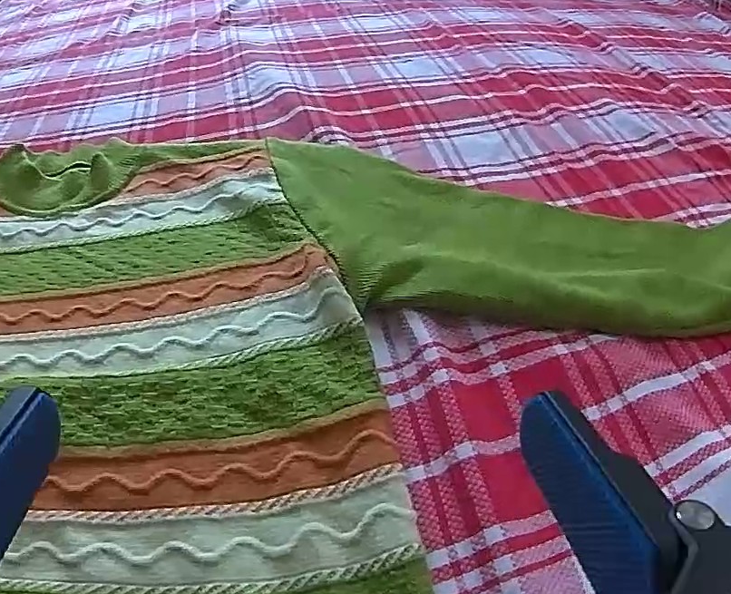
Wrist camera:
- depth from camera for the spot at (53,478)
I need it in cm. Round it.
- Maybe 21 centimeters.
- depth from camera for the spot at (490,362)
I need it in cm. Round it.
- About 27 centimeters.
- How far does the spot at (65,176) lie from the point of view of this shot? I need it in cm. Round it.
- Approximately 38 centimeters.
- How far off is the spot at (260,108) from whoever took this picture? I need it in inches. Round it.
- I'd say 18 inches.
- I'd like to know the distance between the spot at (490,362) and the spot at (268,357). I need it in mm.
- They're about 108 millimeters apart.
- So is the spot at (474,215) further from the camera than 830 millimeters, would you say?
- No
